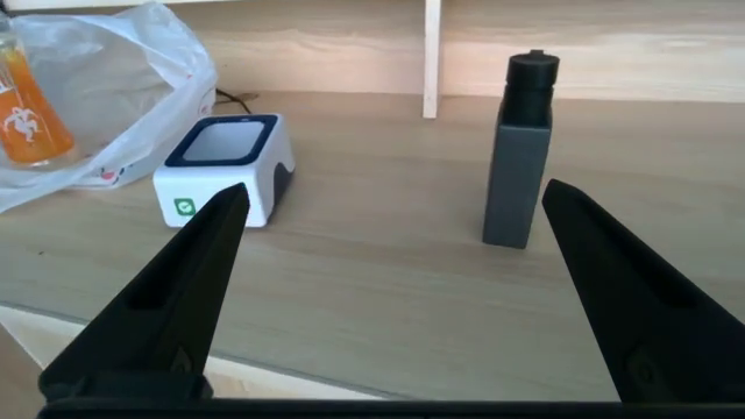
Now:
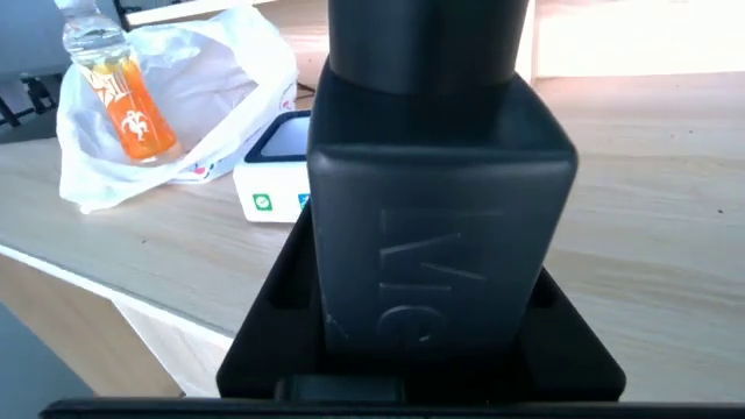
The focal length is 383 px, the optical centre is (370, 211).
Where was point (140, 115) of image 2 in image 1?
[29, 113]
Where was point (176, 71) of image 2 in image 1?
[72, 67]
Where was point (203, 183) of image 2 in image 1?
[111, 189]
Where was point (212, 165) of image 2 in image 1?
[122, 170]
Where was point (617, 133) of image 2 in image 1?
hidden
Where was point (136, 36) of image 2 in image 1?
[22, 25]
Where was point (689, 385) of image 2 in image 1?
[563, 343]
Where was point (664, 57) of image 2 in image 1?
hidden
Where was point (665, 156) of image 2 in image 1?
hidden
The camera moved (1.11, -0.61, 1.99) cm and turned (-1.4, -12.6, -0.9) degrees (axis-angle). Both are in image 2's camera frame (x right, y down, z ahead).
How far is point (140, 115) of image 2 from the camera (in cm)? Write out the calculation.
Match in image 1: (29, 113)
Lens distortion: small
With the camera's turn undone = (29, 113) rotated by (1.4, 12.6, 0.9) degrees = (157, 114)
Shift in x = 157 - 140 = 17 px
Pixels from centre = 157 - 370 = -213 px
Depth = (focal length · move right - pixels from centre · move ahead) / shift = (383 · 1.11 - (-213) · 1.99) / 17 = (425.13 - (-423.87)) / 17 = 849 / 17 = 49.9 cm
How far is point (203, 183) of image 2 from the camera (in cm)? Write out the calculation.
Match in image 1: (111, 189)
Lens distortion: small
With the camera's turn undone = (111, 189) rotated by (1.4, 12.6, 0.9) degrees = (219, 179)
Shift in x = 219 - 203 = 16 px
Pixels from centre = 219 - 370 = -151 px
Depth = (focal length · move right - pixels from centre · move ahead) / shift = (383 · 1.11 - (-151) · 1.99) / 16 = (425.13 - (-300.49)) / 16 = 725.62 / 16 = 45.4 cm
